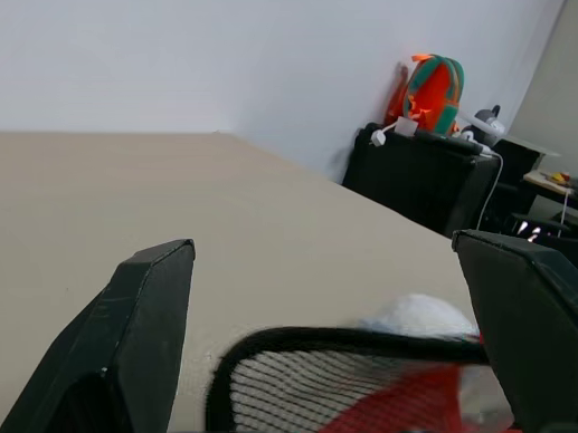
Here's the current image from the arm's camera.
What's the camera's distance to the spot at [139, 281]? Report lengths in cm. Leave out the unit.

7.3

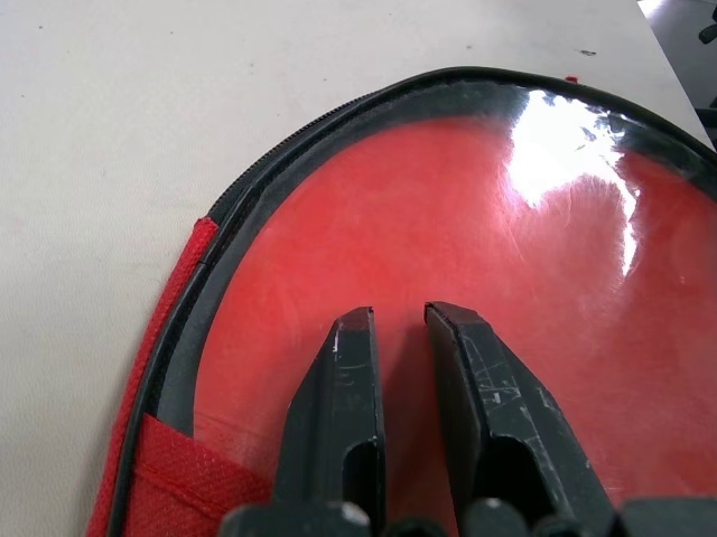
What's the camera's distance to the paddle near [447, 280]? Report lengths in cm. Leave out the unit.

11.6

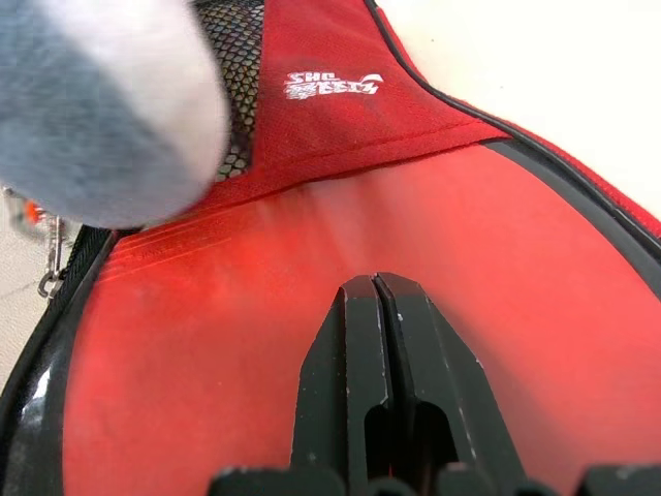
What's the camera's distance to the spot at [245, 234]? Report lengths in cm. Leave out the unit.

11.3

